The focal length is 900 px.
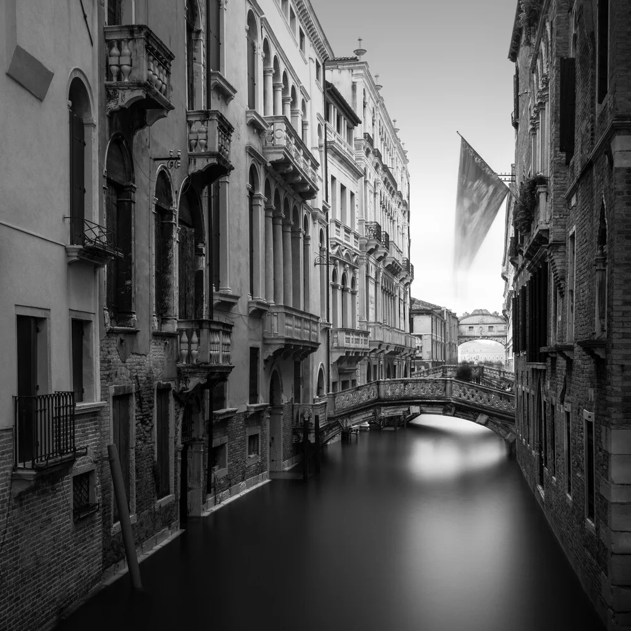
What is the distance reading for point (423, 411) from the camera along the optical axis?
3028 cm

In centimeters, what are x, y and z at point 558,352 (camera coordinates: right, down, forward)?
(387, 59, 1438)

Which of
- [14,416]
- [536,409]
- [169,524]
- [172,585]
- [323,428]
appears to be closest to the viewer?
[14,416]

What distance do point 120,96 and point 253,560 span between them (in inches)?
291

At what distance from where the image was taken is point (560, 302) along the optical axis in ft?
49.3

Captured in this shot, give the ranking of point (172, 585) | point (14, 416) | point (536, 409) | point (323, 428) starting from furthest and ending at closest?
point (323, 428)
point (536, 409)
point (172, 585)
point (14, 416)

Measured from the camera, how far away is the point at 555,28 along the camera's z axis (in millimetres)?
15273

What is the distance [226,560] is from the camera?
14.2m

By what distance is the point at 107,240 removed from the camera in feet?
39.9

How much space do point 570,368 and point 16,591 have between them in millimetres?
8236

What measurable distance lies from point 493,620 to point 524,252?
11.5 m

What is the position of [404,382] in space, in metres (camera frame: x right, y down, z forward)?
(3.00, 2.24, 30.34)

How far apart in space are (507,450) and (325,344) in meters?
7.85

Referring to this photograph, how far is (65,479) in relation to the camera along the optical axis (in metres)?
10.6

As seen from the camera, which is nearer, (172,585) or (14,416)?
(14,416)

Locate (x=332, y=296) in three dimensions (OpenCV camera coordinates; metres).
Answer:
(0.60, -0.67, 32.47)

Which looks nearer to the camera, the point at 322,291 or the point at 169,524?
the point at 169,524

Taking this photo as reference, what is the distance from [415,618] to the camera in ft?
37.4

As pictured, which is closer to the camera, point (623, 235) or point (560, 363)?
point (623, 235)

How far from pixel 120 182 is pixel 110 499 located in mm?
4486

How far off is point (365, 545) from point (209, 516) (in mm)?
3422

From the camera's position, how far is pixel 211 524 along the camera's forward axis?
663 inches

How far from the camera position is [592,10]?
11102mm
